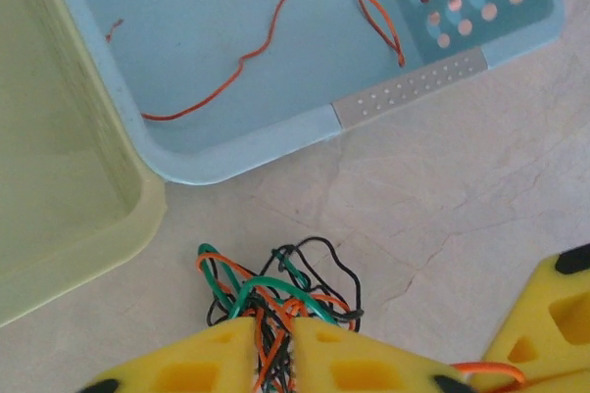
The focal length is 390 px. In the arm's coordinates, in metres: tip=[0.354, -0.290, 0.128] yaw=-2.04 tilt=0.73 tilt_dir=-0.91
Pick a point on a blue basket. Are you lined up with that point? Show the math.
Blue basket: pixel (467, 14)
Spot straight below the gripper: (196, 301)
Offset right in the image: about 0.138 m
Offset up in the image: about 0.156 m
Image right, in the arm's axes = (cos(yaw), sin(yaw)) = (cos(-2.04), sin(-2.04)) = (-0.452, -0.892)
Image up, in the arm's axes = (-sin(yaw), cos(yaw)) = (0.892, -0.452)
Move = offset right * image right + offset up * image up = 0.138 * (-0.452, -0.892) + 0.156 * (0.892, -0.452) = (0.077, -0.194) m
Goal = tip + move = (0.354, -0.290) + (0.077, -0.194) = (0.431, -0.484) m
Distance to move = sqrt(0.077^2 + (-0.194)^2) = 0.209 m
Lined up (within 0.02 m)? 0.209 >= 0.02, so no
